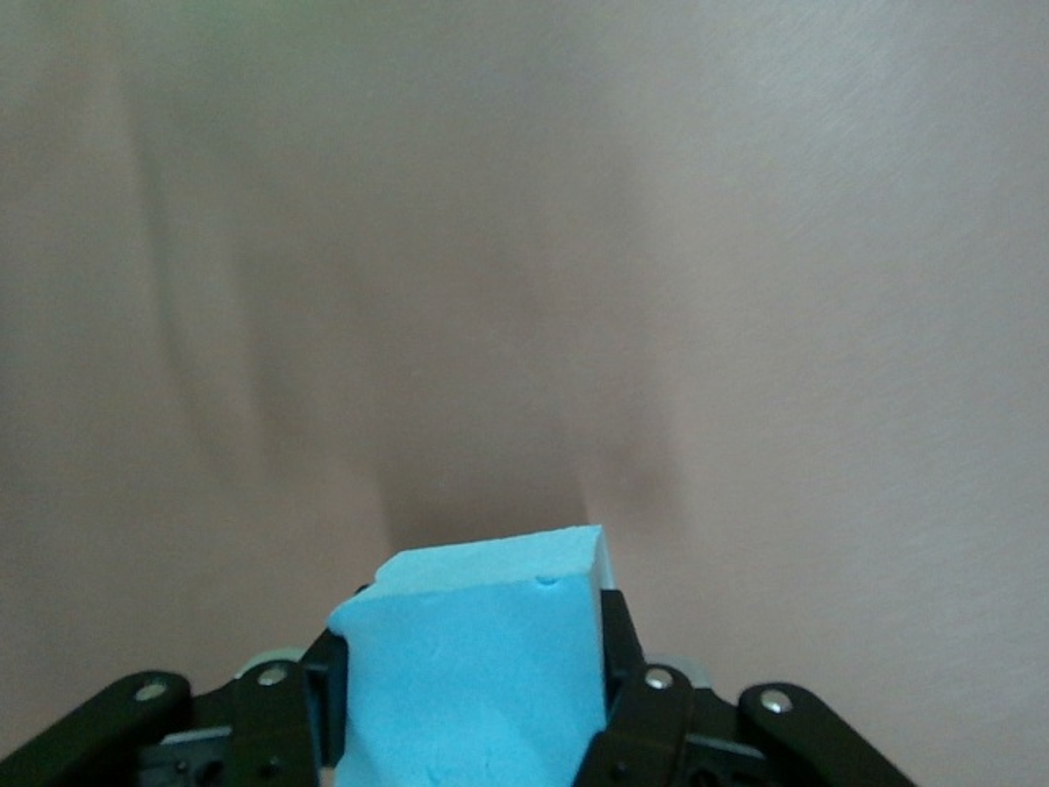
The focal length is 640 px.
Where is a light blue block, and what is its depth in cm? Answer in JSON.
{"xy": [476, 638], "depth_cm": 11.6}
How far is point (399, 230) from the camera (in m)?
0.23
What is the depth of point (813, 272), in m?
0.20
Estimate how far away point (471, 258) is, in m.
0.23
